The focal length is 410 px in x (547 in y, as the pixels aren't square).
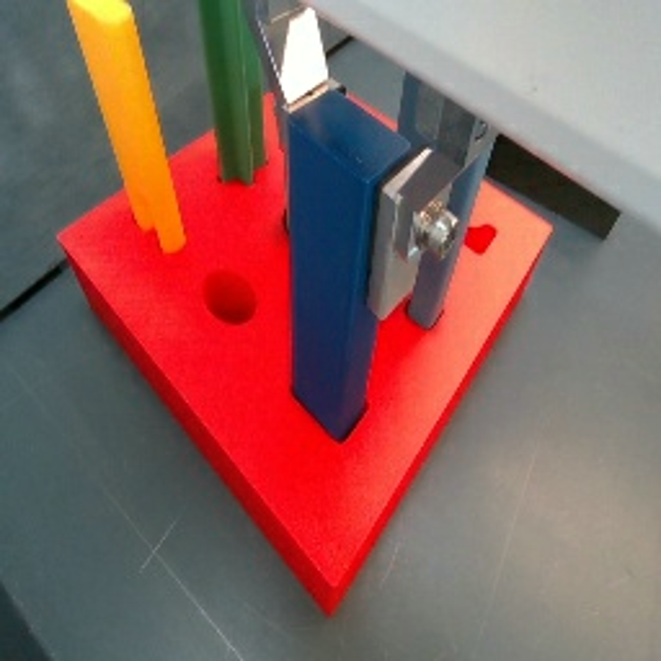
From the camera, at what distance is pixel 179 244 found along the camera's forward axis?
0.819 ft

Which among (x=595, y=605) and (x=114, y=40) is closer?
(x=114, y=40)

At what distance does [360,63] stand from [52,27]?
0.309 m

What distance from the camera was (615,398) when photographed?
0.269m

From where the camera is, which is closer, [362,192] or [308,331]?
[362,192]

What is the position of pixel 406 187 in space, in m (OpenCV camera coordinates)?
(0.022, -0.029, 0.107)

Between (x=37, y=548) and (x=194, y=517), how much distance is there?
82 mm

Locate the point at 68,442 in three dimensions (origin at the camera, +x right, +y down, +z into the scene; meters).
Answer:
(-0.153, 0.049, 0.241)

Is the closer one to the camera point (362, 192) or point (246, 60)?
point (362, 192)

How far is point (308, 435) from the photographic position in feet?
0.639

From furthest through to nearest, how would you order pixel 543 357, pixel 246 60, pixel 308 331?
pixel 543 357, pixel 246 60, pixel 308 331

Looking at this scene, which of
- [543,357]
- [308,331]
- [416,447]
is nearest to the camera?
[308,331]

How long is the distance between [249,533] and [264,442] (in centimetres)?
5.3

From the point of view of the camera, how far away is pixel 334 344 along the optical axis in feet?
0.503

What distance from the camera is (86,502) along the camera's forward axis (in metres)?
0.225

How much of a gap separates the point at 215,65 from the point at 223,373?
138 mm

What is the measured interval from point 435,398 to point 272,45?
14.5 cm

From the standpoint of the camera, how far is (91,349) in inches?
10.72

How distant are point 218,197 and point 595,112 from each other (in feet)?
0.807

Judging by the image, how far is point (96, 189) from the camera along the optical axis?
0.311 m

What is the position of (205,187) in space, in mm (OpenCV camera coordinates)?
(-81, -76, 280)

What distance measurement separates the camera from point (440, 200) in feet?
0.355

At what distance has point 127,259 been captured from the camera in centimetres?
24.5
